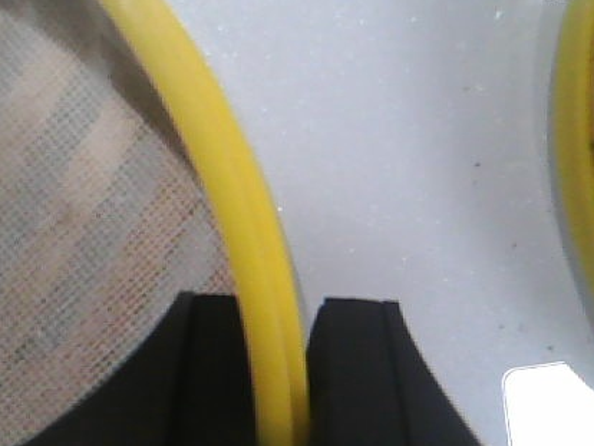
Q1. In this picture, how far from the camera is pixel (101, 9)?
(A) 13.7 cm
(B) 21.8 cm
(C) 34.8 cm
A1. (A)

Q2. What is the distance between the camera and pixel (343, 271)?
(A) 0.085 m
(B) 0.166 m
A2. (B)

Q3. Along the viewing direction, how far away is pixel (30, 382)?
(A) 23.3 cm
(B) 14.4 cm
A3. (B)

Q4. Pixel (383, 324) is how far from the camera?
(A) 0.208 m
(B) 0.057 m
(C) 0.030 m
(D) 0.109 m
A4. (D)

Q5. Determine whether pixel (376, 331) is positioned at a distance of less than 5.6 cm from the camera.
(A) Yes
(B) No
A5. (B)

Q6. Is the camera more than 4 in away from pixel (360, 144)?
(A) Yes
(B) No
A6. (A)

